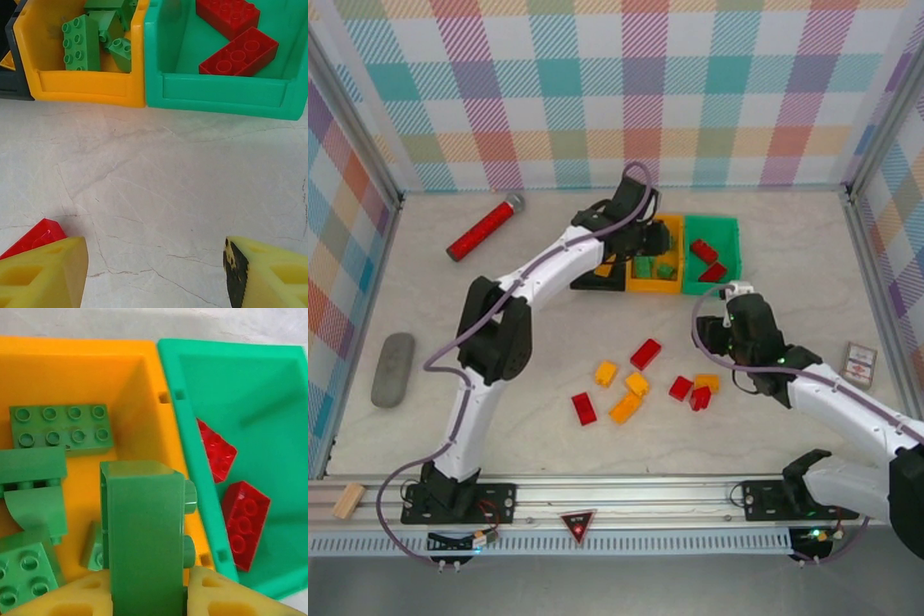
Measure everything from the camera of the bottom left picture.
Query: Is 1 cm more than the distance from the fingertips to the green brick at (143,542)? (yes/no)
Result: No
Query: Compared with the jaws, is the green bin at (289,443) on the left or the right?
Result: Right, no doubt.
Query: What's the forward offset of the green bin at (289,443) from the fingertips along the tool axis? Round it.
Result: About 6 in along the axis.
